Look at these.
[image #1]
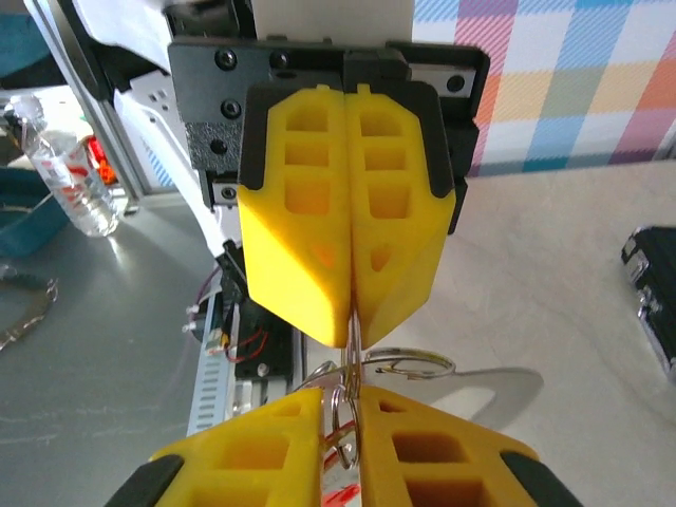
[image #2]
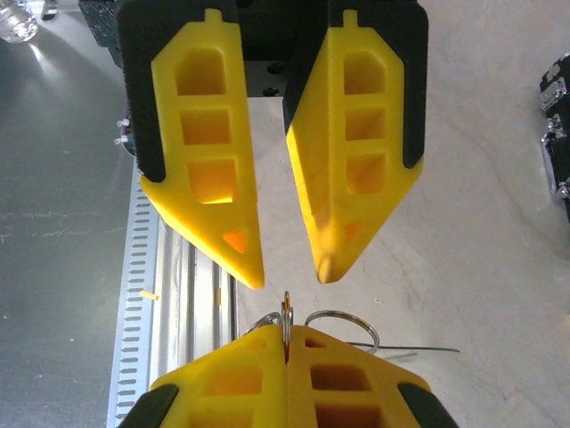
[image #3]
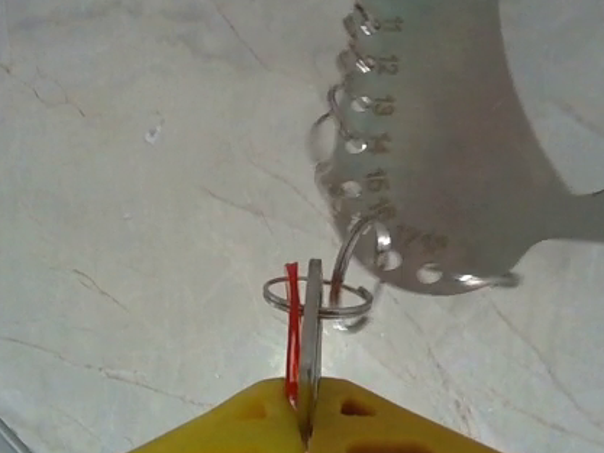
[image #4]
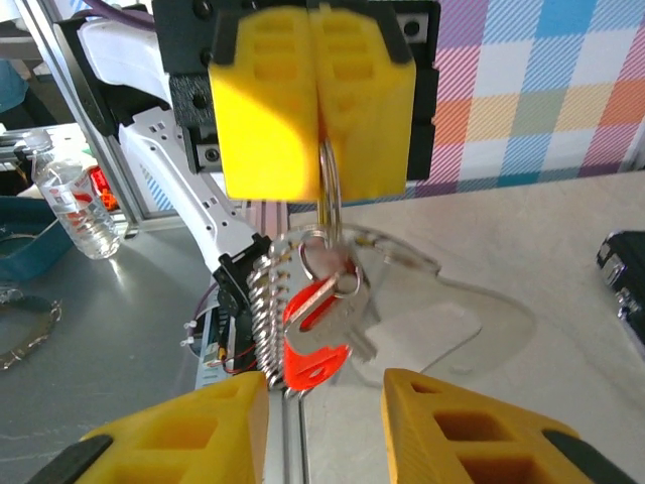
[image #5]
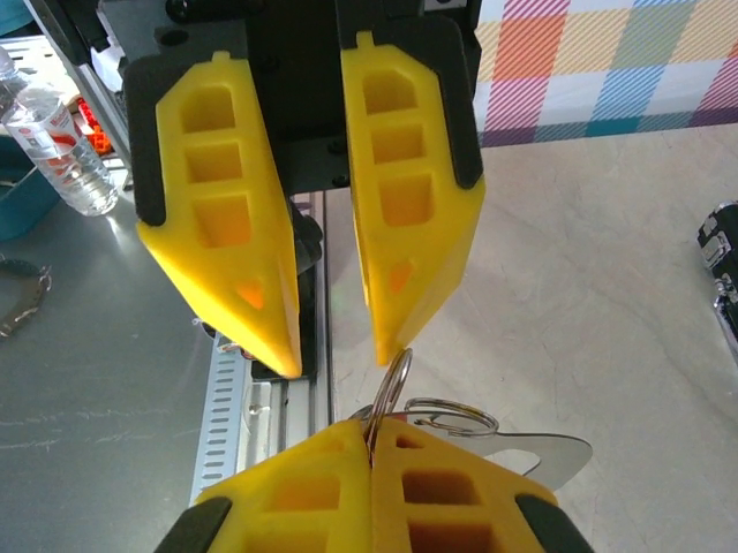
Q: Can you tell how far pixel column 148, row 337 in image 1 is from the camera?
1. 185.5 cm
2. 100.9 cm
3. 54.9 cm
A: 3
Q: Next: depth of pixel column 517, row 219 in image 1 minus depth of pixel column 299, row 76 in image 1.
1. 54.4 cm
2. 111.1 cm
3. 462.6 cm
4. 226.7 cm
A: 1
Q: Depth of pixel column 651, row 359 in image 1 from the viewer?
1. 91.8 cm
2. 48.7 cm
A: 2
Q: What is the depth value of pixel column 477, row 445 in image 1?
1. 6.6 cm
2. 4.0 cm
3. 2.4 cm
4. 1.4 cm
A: 1
